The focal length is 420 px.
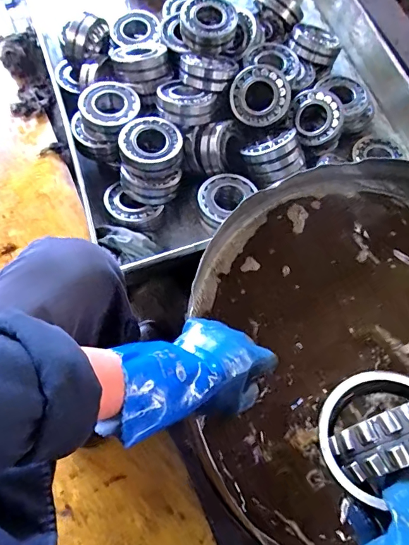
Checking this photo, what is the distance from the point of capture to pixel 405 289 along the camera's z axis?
604 millimetres

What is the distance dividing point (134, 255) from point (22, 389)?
498 mm

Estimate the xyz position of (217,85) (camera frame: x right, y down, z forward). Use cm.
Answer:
(2.6, -36.0, 81.0)

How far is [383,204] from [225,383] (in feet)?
1.390

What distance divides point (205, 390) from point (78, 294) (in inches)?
6.08

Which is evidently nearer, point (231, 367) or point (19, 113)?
point (231, 367)

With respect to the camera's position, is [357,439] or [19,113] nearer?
[357,439]

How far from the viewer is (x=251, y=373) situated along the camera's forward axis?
451 mm

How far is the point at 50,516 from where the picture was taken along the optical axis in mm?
394

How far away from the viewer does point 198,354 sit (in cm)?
43.6

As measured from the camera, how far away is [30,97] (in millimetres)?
1064

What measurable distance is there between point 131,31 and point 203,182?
0.444 metres

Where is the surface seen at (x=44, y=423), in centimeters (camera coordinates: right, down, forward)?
(-10.6, 10.1, 28.5)

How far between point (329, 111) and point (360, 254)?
13.84 inches

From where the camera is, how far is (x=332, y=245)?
2.069ft

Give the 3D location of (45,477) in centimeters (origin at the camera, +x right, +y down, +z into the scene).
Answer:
(-14.7, 19.0, 39.7)

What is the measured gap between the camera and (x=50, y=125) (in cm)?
105.4

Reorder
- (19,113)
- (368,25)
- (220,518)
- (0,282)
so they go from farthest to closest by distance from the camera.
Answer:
(19,113) → (368,25) → (220,518) → (0,282)

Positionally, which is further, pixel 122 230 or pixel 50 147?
pixel 50 147

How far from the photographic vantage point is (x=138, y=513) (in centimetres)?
74.7

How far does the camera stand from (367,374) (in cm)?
40.0

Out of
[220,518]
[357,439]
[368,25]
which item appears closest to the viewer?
[357,439]

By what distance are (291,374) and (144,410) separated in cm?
26.4
